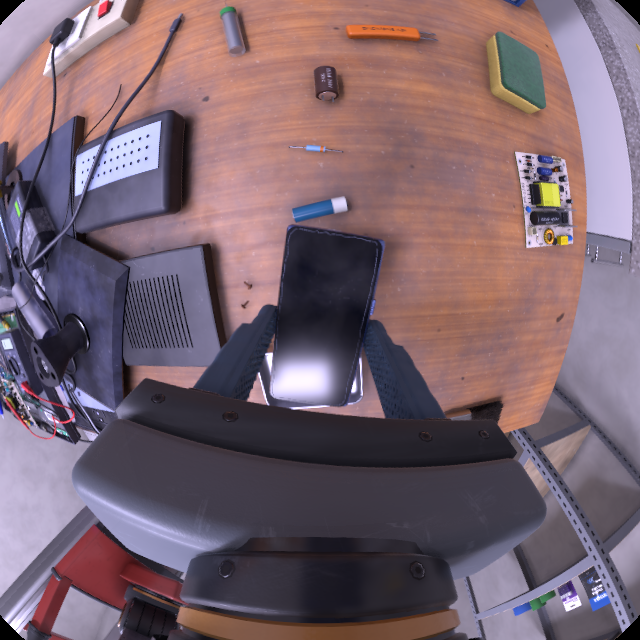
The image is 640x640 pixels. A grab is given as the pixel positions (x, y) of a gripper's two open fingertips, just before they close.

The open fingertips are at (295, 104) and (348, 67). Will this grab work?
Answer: Yes

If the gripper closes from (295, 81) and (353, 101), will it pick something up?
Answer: Yes

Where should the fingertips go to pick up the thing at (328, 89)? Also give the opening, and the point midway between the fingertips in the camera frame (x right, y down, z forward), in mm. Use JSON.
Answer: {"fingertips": [[302, 89], [348, 88]], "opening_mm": 44, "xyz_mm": [6, -219, 180]}

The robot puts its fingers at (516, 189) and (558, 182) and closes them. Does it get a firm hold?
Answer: Yes

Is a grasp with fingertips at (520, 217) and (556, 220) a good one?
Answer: Yes

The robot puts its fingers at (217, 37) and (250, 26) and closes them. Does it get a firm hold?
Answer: Yes

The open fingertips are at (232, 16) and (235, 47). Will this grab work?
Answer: No

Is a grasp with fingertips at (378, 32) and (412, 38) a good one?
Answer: No

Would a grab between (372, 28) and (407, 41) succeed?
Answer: No

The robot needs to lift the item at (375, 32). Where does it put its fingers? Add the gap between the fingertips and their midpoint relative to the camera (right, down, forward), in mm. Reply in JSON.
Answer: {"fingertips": [[385, 23], [394, 46]], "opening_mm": 39, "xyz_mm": [74, -302, 151]}

